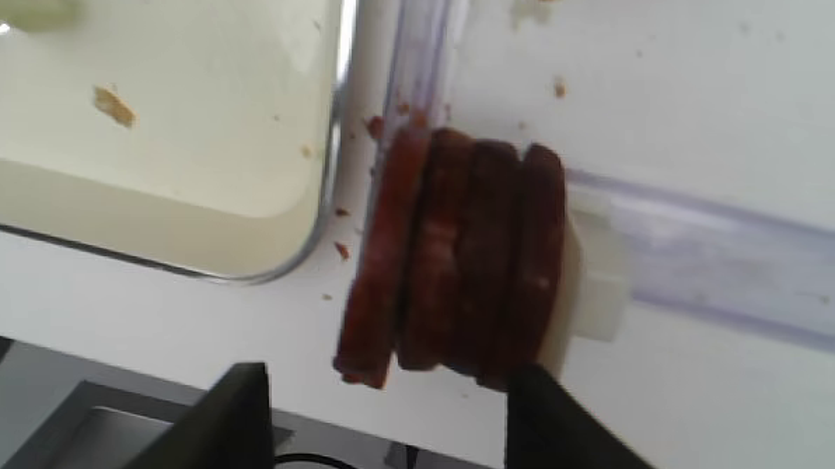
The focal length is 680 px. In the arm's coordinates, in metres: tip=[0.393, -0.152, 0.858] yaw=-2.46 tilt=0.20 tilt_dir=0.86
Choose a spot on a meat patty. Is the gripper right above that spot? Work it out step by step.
Meat patty: at (432, 275)
Where the gripper would land: (418, 319)
Offset right in the picture ≈ 0.002 m
Offset up in the picture ≈ 0.011 m
Picture right, in the arm's axes = (cos(yaw), sin(yaw)) = (cos(-2.46), sin(-2.46)) = (-0.777, -0.630)
Picture up, in the arm's axes = (-sin(yaw), cos(yaw)) = (0.630, -0.777)
Move = offset right × picture right + offset up × picture up = 0.002 × (-0.777, -0.630) + 0.011 × (0.630, -0.777) = (0.005, -0.010) m
Goal = tip + move = (0.393, -0.152) + (0.005, -0.010) = (0.398, -0.162) m
Distance to move = √(0.005² + (-0.010)²) = 0.011 m
Lined up (within 0.02 m)? 0.011 < 0.02, so yes
